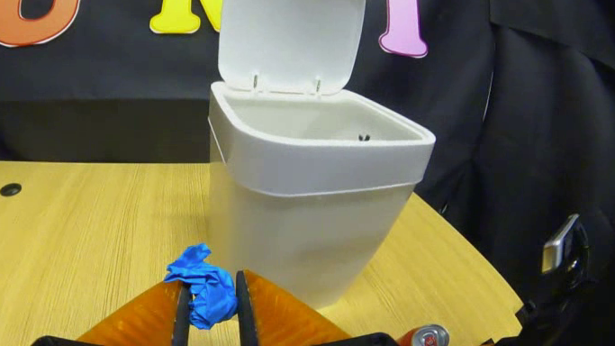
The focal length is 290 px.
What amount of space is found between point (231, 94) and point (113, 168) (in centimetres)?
45.3

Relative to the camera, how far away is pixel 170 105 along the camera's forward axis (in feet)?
1.886

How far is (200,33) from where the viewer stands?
1.730 feet

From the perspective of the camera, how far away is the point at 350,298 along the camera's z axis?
1.316 ft

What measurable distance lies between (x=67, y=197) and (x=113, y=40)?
40.2 cm

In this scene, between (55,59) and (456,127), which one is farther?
(456,127)

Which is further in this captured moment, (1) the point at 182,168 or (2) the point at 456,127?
(2) the point at 456,127

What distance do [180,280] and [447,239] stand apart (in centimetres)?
61.8

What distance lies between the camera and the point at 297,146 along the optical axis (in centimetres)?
18.4

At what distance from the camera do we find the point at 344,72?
360 millimetres

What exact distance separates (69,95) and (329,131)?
1.835 feet

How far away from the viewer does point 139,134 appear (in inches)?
22.73

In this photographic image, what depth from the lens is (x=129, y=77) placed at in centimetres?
50.5

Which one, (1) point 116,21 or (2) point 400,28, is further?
(2) point 400,28

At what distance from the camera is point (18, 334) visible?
0.553ft

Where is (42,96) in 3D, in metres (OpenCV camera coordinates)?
(-0.571, -0.194, 0.417)

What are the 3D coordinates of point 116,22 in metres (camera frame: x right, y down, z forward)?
(-0.376, -0.369, 0.430)
